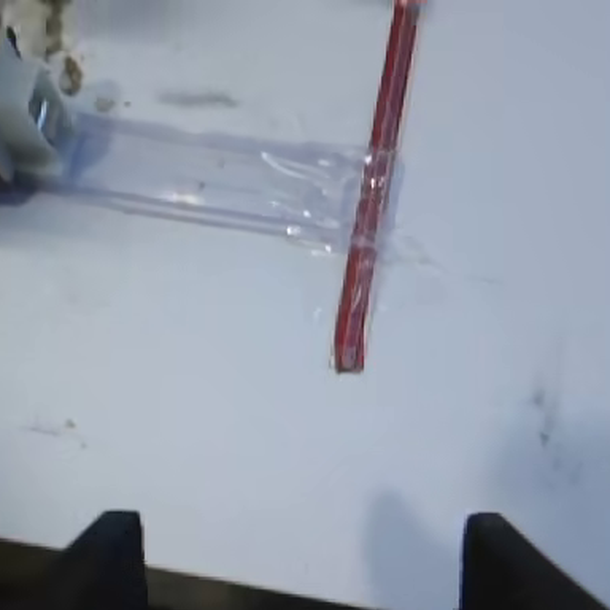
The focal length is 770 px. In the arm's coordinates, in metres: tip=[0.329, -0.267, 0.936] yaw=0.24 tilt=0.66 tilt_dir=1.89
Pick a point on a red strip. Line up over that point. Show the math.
Red strip: pixel (372, 191)
Where the gripper would land: (327, 576)
Gap right in the image ~ 0.018 m
Gap up in the image ~ 0.141 m
Image right, in the arm's axes = (cos(yaw), sin(yaw)) = (cos(0.24), sin(0.24)) = (0.971, 0.238)
Image up, in the arm's axes = (-sin(yaw), cos(yaw)) = (-0.238, 0.971)
Move = gap right * image right + gap up * image up = 0.018 * (0.971, 0.238) + 0.141 * (-0.238, 0.971) = (-0.016, 0.141) m
Target = tip + move = (0.329, -0.267) + (-0.016, 0.141) = (0.313, -0.126) m
Length of the move = sqrt((-0.016)**2 + 0.141**2) = 0.142 m
Lined up before moving (within 0.02 m)? 0.142 >= 0.02, so no
